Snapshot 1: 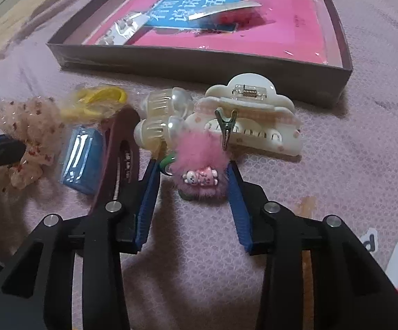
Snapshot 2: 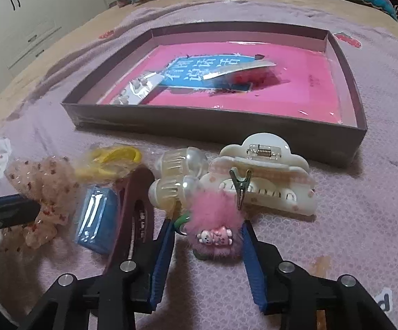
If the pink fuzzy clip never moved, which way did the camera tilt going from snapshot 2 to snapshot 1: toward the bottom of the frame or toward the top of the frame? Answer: toward the bottom of the frame
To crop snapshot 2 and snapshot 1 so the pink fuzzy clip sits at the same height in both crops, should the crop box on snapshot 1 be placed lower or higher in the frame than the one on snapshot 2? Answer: higher
